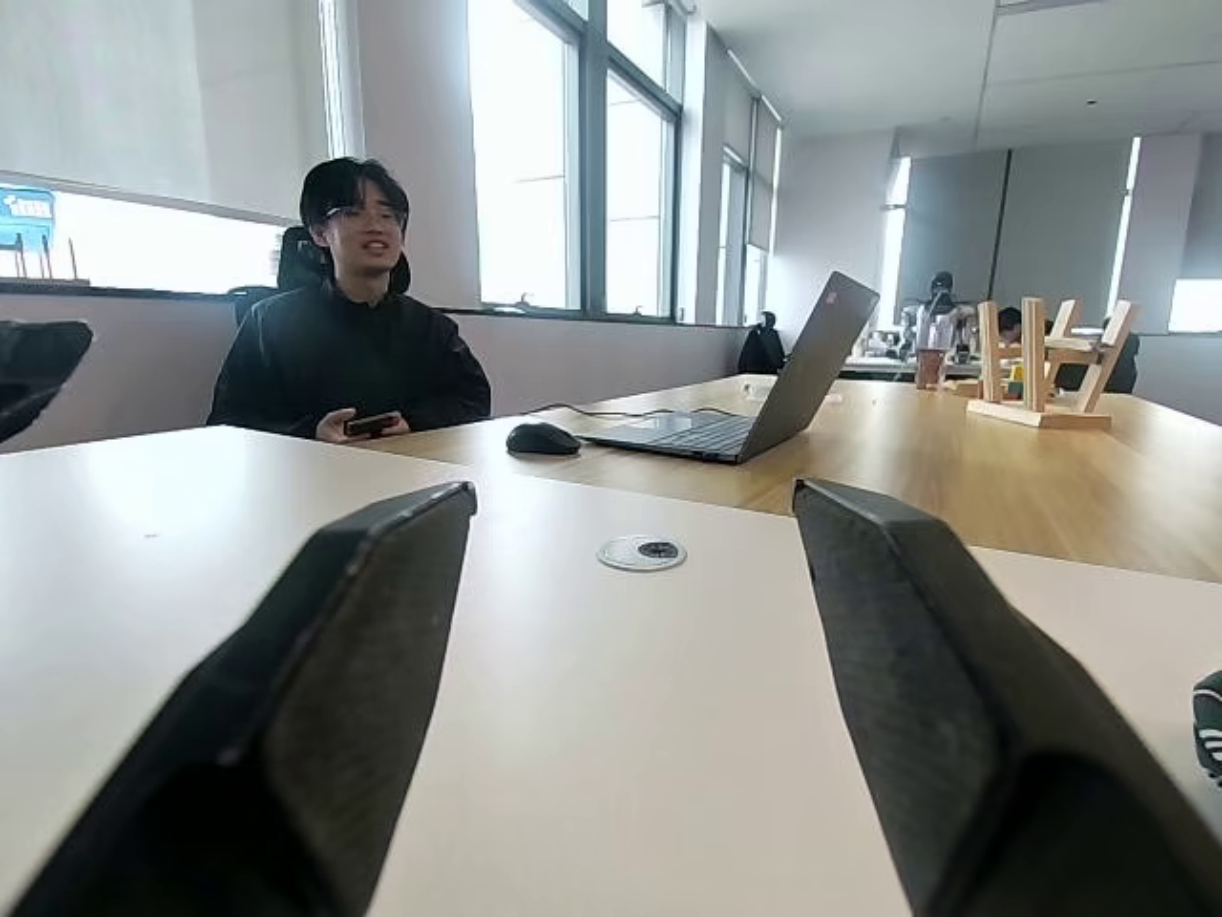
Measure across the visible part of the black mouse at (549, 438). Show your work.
True size ≈ 8.9 cm
Endpoints: (508, 438), (575, 438)
Apparent size = 575 − 508 = 67 px
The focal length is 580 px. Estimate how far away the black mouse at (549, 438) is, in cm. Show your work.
Depth = focal length × true size ÷ apparent size = 580 × 8.9 ÷ 67 = 77.0 cm
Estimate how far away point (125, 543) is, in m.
0.407
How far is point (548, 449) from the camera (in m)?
0.734
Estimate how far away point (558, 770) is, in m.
0.198
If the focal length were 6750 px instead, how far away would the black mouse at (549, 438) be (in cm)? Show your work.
Depth = focal length × true size ÷ apparent size = 6750 × 8.9 ÷ 67 = 896.6 cm
